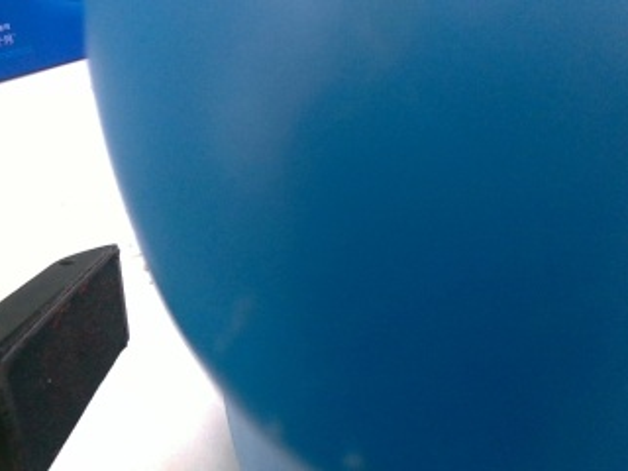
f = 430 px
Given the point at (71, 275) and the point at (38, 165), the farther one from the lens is the point at (38, 165).
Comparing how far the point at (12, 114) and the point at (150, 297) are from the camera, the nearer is the point at (150, 297).
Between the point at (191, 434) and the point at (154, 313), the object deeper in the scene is the point at (154, 313).
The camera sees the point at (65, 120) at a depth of 297 millimeters.
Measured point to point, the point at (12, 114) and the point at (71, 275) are 302 millimeters apart.
